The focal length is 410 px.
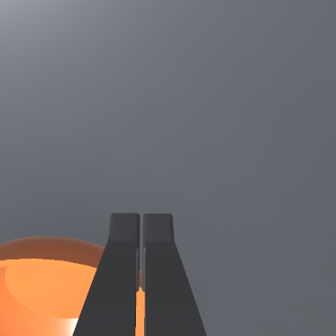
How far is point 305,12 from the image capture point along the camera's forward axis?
5.12 inches

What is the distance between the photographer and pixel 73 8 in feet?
0.41

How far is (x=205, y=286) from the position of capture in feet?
0.68

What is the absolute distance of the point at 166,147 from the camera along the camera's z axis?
0.16 meters

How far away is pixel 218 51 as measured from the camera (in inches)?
5.35

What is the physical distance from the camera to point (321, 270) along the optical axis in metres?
0.20

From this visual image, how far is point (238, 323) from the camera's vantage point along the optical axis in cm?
22.9

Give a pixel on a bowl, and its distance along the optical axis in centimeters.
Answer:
(17, 313), 20.6 centimeters

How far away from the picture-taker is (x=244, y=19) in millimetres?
130
